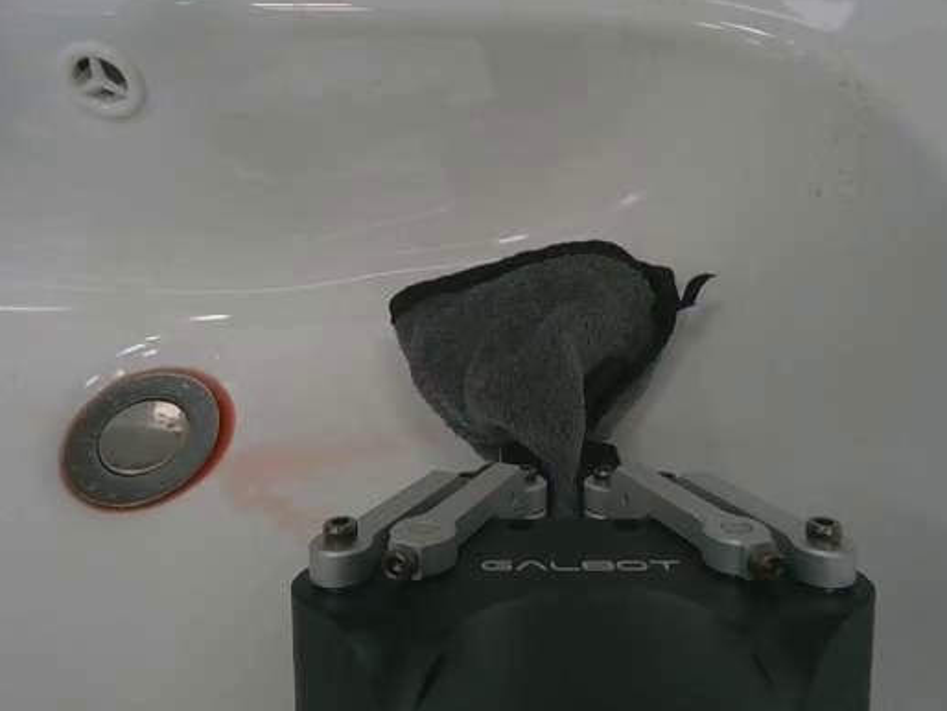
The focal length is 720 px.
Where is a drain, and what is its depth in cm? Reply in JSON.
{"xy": [146, 437], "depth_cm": 27.8}
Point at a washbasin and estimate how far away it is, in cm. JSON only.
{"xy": [444, 83], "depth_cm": 24.5}
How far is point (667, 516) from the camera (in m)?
0.14
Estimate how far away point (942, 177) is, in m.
0.18
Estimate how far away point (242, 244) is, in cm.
28.8
